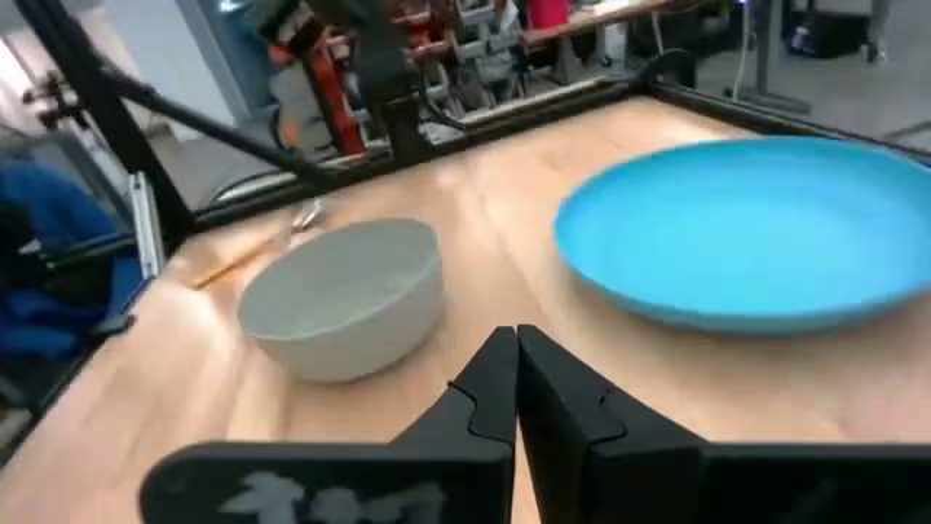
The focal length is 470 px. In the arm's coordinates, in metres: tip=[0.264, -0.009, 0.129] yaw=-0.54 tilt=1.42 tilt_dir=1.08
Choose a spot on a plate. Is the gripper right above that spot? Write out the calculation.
Plate: pixel (742, 235)
Spot straight below the gripper: below the picture
Gap right in the picture ≈ 0.164 m
Gap up in the picture ≈ 0.228 m
Picture right, in the arm's axes = (cos(yaw), sin(yaw)) = (cos(-0.54), sin(-0.54)) = (0.858, -0.514)
Picture up, in the arm's axes = (-sin(yaw), cos(yaw)) = (0.514, 0.858)
Move = gap right × picture right + gap up × picture up = 0.164 × (0.858, -0.514) + 0.228 × (0.514, 0.858) = (0.258, 0.111) m
Goal = tip + move = (0.264, -0.009) + (0.258, 0.111) = (0.522, 0.102) m
Distance to move = √(0.258² + 0.111²) = 0.281 m
Lined up (within 0.02 m)? 0.281 ≥ 0.02, so no
